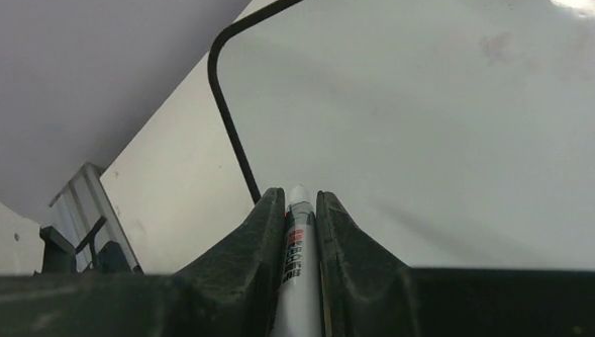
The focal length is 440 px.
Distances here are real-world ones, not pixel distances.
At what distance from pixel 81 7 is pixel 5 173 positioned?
0.264 m

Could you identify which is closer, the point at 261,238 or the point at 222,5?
the point at 261,238

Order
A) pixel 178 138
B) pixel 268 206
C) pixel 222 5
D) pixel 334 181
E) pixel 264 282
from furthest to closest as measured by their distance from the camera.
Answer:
pixel 222 5 → pixel 178 138 → pixel 334 181 → pixel 268 206 → pixel 264 282

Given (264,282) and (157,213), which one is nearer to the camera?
(264,282)

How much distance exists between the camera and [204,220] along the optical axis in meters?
0.499

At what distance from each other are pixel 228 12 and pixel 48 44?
0.265 metres

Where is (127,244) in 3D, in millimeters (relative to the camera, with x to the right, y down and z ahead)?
(-211, 94, 556)

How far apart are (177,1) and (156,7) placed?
1.31 inches

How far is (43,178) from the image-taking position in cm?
67.3

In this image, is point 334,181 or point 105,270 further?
point 105,270

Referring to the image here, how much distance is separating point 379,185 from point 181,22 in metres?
0.529

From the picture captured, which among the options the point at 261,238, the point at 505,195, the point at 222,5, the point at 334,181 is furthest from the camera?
the point at 222,5

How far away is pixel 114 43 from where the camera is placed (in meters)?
0.630

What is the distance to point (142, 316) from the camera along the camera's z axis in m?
0.033

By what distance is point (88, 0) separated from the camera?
0.585 meters

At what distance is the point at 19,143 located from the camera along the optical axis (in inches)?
24.74

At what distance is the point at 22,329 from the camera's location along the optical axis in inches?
1.25

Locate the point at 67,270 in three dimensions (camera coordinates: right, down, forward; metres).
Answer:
(-0.222, 0.098, 0.432)

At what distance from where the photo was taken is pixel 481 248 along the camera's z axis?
23.5 cm

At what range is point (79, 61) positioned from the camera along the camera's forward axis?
61.7 cm

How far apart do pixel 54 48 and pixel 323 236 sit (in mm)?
621

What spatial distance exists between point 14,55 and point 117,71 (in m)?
0.131

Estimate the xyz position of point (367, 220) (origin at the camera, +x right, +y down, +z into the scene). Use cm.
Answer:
(4.0, 2.9, 25.3)
